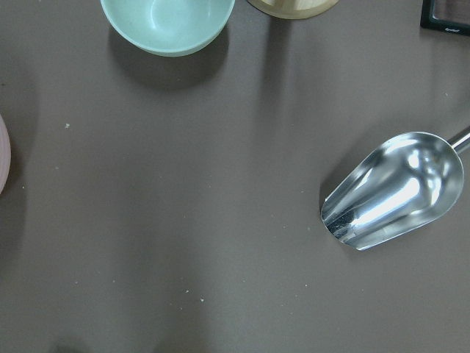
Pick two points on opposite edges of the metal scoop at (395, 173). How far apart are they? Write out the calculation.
Actual size ≈ 9.6 cm
Endpoints: (382, 144), (420, 226)
Size in pixels = √((420 − 382)² + (226 − 144)²) = 90 px
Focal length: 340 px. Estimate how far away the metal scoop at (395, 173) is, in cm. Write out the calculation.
Depth = focal length × actual size ÷ size in pixels = 340 × 9.6 ÷ 90 = 36.3 cm
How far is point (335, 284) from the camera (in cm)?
38.2
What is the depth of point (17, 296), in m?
0.371
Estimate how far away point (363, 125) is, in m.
0.389
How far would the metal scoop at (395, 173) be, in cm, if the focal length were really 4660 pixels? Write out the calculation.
Depth = focal length × actual size ÷ size in pixels = 4660 × 9.6 ÷ 90 = 497.1 cm
